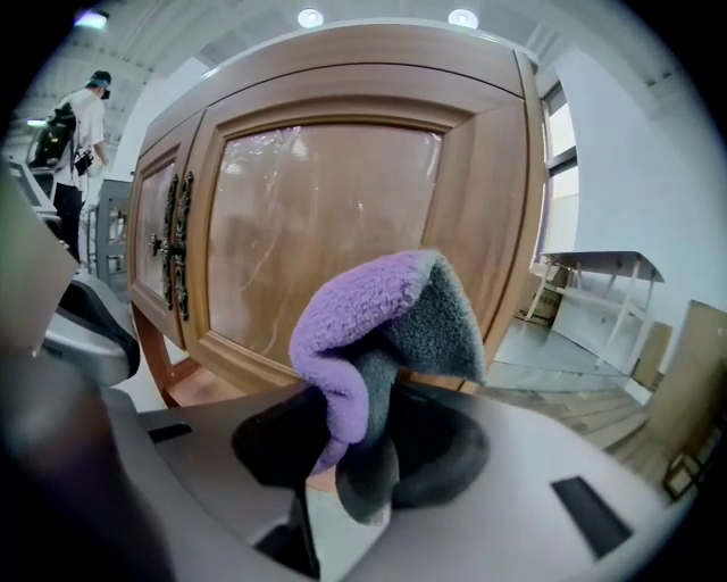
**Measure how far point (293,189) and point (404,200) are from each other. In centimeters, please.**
About 6.8cm.

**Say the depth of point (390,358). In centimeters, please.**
About 8.5cm.

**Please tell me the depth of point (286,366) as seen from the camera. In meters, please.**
About 0.122m.

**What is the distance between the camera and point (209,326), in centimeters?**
About 13.3cm.

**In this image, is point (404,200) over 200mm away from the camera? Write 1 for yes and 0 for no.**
0

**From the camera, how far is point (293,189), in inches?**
About 3.7in.

